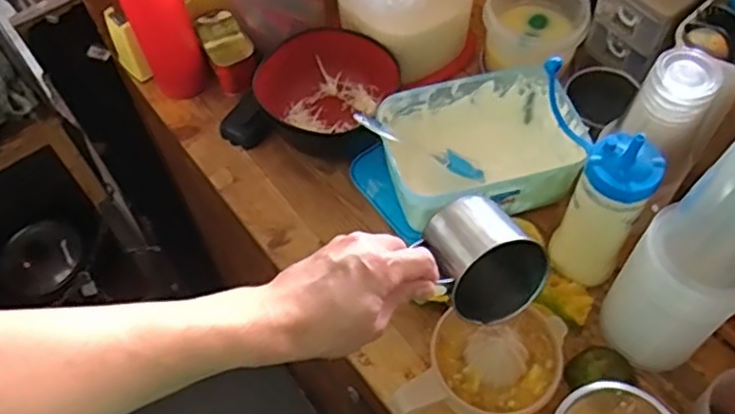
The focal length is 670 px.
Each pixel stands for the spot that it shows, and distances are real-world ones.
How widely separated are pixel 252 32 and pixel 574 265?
1.535ft

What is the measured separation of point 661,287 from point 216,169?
1.648ft

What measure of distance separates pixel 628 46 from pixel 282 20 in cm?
40.5

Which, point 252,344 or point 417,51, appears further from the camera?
point 417,51

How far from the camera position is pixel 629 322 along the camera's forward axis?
61.4 cm

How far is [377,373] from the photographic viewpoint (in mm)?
646

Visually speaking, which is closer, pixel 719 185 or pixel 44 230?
pixel 719 185

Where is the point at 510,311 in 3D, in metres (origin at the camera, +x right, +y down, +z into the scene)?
(0.118, 0.086, 0.551)

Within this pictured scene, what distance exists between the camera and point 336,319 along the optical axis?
0.450 m

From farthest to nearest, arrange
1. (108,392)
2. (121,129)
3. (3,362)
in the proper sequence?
1. (121,129)
2. (108,392)
3. (3,362)

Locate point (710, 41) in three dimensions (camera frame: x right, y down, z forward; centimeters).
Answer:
(32.8, -15.8, 64.0)

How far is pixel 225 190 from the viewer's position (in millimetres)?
768

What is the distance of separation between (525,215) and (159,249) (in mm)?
875

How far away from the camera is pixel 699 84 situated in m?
0.569

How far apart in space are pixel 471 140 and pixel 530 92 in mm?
84

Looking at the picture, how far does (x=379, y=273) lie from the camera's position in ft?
1.508

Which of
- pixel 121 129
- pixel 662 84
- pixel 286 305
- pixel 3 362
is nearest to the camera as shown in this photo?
pixel 3 362

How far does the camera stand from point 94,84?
0.974 meters

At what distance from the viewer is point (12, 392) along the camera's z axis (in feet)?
1.175

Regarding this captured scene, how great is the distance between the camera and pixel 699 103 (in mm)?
579

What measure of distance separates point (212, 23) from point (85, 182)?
527 millimetres

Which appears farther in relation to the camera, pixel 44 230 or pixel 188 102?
pixel 44 230

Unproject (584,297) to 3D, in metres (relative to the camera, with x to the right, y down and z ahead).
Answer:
(0.216, 0.090, 0.665)
